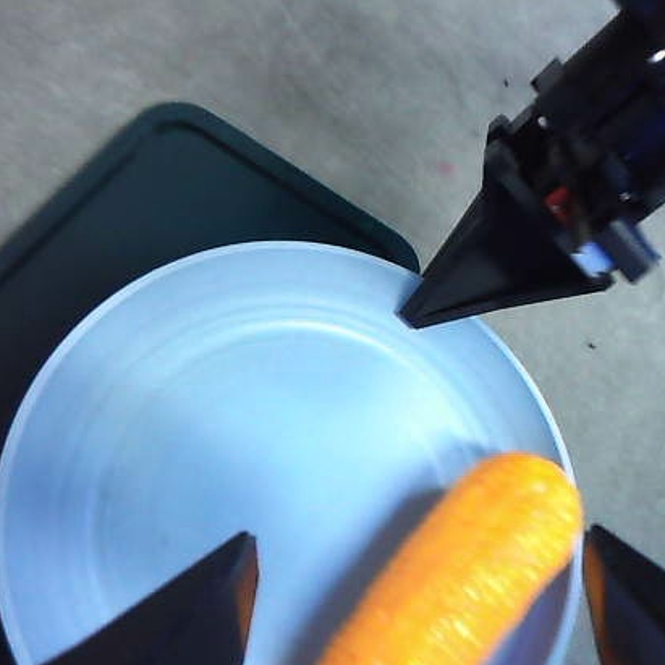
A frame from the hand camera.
Required end-effector translation to the corn?
0.1 inches to the right, then 3.5 inches down, then 3.6 inches forward
